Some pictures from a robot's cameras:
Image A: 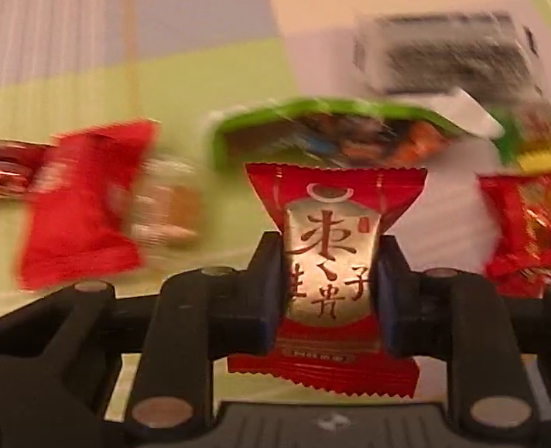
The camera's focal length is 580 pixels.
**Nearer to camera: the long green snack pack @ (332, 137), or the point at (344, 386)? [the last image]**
point at (344, 386)

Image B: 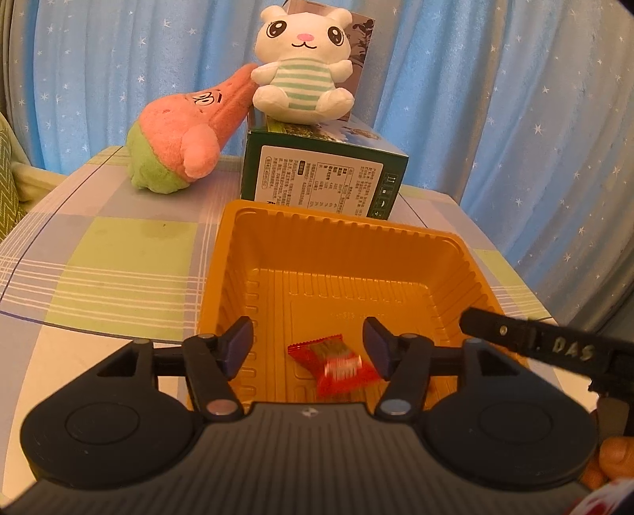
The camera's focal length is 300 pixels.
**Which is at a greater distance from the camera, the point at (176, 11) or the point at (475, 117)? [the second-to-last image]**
point at (176, 11)

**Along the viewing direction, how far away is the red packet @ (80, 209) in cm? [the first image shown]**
18.5

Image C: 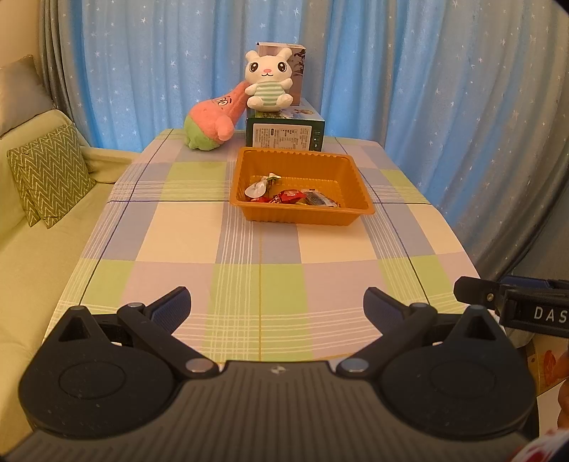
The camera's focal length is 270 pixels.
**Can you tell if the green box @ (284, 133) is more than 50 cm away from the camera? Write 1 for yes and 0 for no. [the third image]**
1

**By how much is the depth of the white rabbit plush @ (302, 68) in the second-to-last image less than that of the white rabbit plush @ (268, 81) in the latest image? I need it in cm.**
30.8

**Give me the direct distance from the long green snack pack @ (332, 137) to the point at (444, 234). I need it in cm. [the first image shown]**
5.8

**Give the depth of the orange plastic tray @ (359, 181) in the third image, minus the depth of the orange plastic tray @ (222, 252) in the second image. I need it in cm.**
32.2

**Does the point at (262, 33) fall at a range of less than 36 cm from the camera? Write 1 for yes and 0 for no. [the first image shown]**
1

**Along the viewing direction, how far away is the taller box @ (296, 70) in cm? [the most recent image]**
67.1

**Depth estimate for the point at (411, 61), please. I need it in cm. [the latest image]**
73.1

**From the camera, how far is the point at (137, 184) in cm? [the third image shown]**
58.6

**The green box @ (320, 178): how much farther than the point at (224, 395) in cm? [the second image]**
28.5

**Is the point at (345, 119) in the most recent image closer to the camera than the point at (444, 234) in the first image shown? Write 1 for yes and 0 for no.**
0

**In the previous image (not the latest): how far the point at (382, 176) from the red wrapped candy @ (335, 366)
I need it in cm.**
24.9

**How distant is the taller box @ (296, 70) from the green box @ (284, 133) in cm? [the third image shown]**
21.0

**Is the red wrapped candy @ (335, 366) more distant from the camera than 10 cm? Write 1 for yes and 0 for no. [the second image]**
1

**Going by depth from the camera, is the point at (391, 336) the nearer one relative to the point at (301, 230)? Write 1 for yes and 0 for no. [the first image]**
1

